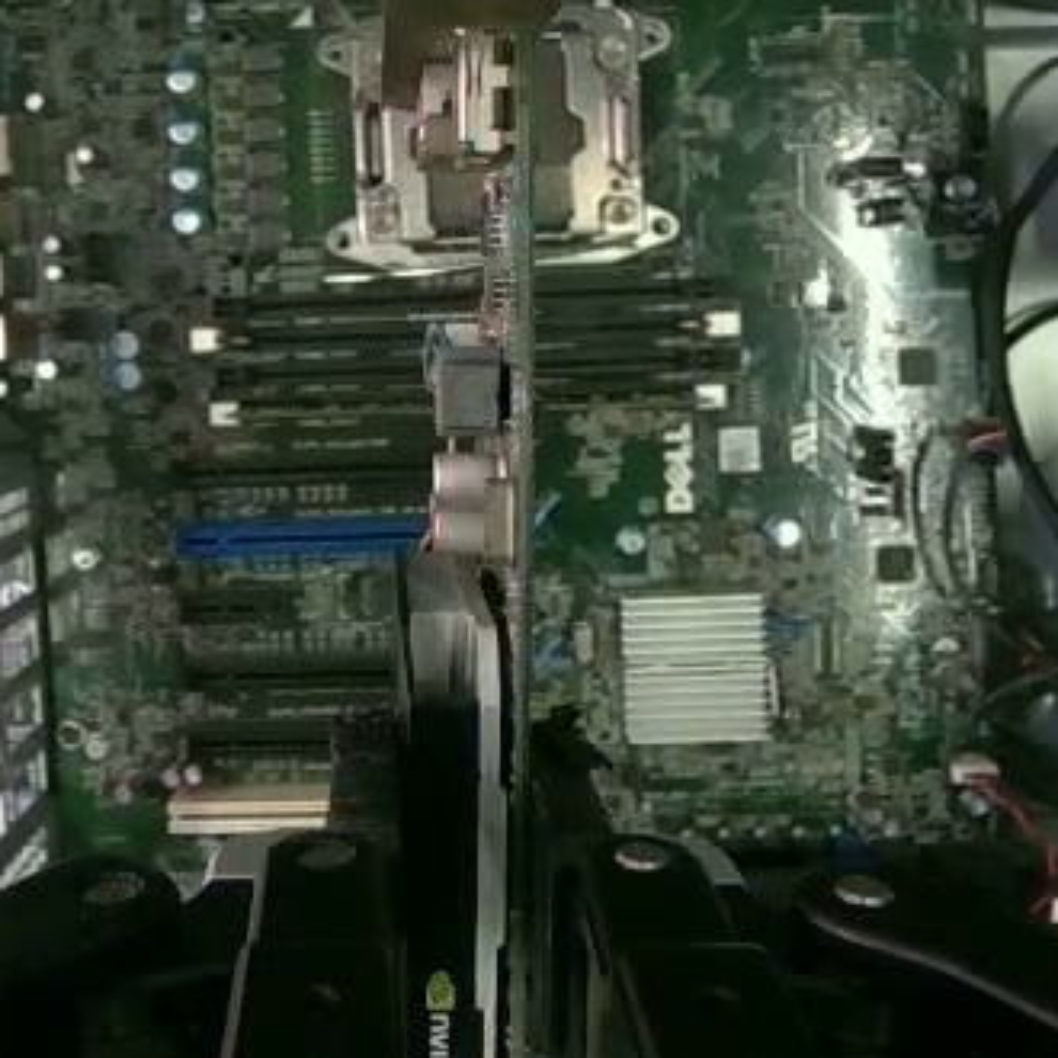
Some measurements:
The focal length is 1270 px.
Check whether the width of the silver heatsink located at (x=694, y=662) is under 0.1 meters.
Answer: Yes.
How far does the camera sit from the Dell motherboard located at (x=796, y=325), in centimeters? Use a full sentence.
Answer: The range from the camera to the Dell motherboard located at (x=796, y=325) is 36.9 centimeters.
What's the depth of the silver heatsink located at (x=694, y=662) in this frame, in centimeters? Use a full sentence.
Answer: The z-distance from the camera to the silver heatsink located at (x=694, y=662) is 37.0 centimeters.
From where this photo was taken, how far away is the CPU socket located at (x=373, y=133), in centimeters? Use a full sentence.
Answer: The CPU socket located at (x=373, y=133) sits 37.0 centimeters from the camera.
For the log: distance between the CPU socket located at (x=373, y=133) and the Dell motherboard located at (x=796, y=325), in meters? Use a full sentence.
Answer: The vector from the CPU socket located at (x=373, y=133) to the Dell motherboard located at (x=796, y=325) has a length of 0.136 meters.
